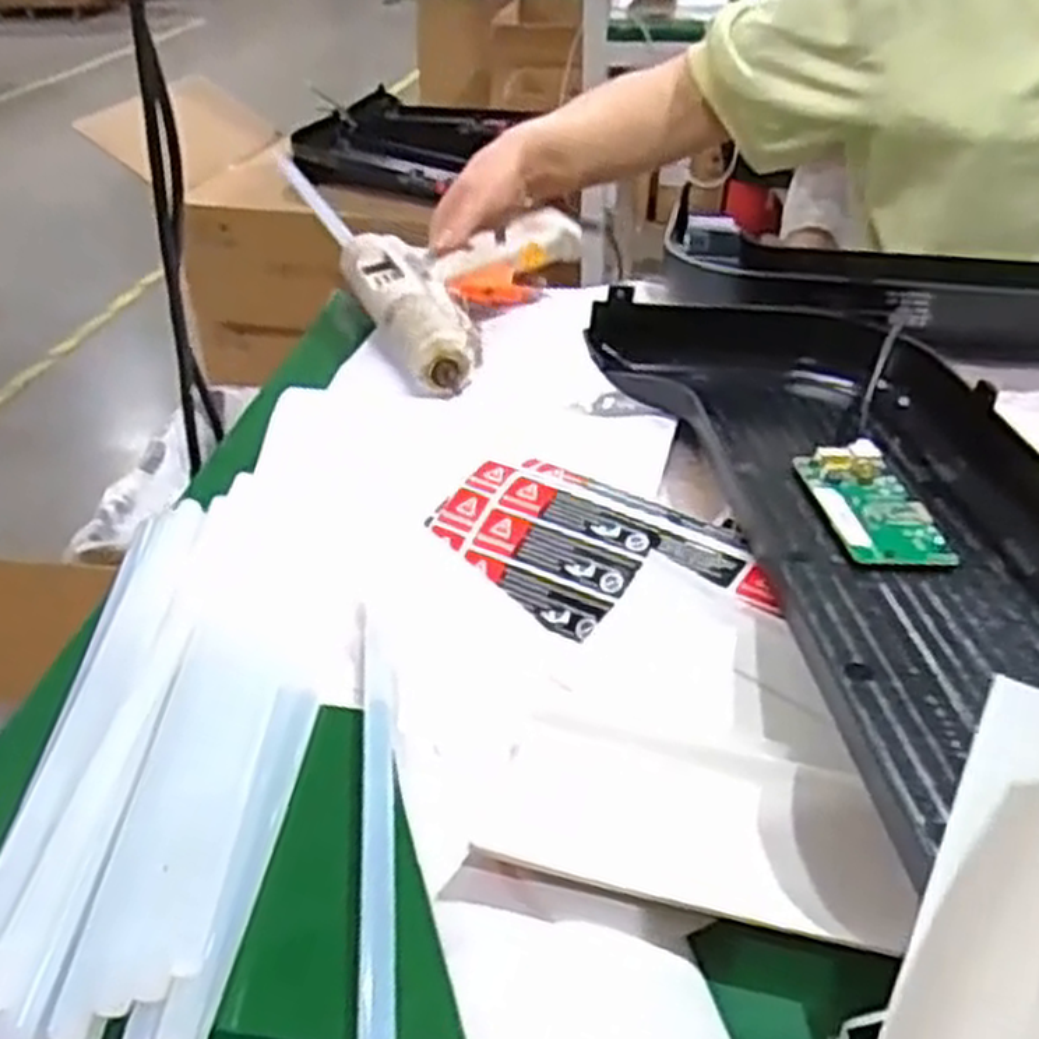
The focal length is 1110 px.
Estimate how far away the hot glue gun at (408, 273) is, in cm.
79.5
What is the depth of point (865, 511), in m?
0.52
